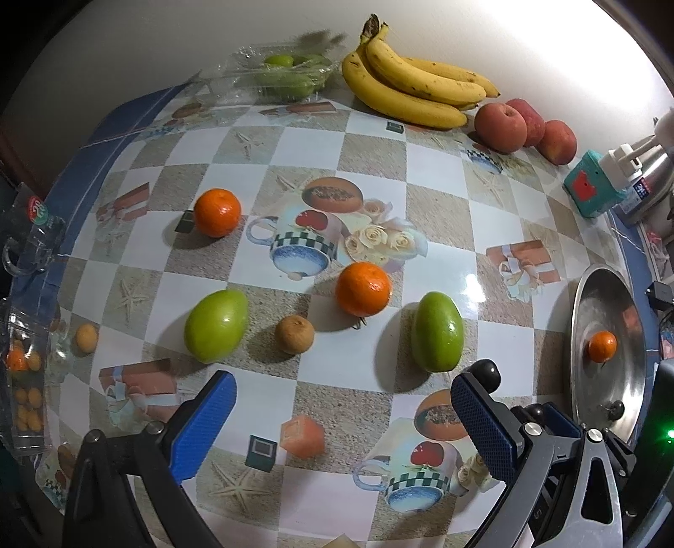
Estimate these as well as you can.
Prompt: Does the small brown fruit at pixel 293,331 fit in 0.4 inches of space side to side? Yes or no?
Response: no

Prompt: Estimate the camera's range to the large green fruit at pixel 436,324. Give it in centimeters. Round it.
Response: The camera sees the large green fruit at pixel 436,324 at a depth of 15 centimeters.

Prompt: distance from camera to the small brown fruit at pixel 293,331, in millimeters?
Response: Along the camera's viewing axis, the small brown fruit at pixel 293,331 is 153 millimeters out.

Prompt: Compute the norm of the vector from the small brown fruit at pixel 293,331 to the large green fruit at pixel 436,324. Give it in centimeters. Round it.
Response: The distance separating the small brown fruit at pixel 293,331 and the large green fruit at pixel 436,324 is roughly 9 centimeters.

